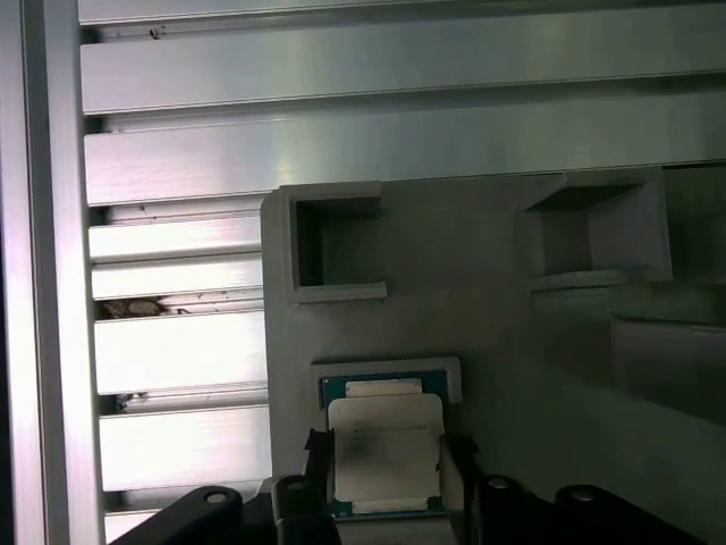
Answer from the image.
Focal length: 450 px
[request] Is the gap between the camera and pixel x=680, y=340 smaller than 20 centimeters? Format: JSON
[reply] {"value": true}
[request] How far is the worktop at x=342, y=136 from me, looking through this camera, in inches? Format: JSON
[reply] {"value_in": 8}
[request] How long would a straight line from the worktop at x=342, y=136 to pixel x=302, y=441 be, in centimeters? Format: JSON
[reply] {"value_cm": 13}
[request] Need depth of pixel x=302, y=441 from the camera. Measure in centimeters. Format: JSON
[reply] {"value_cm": 18}
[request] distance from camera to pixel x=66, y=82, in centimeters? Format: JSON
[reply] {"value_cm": 19}
